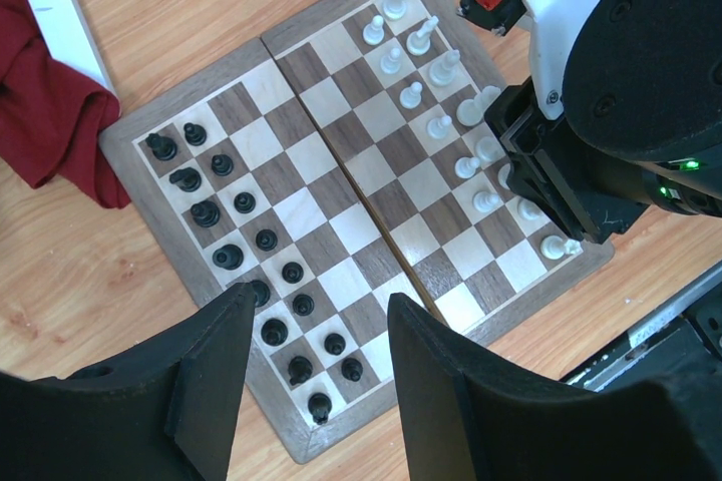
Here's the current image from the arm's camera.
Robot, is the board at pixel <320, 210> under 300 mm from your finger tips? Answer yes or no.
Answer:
yes
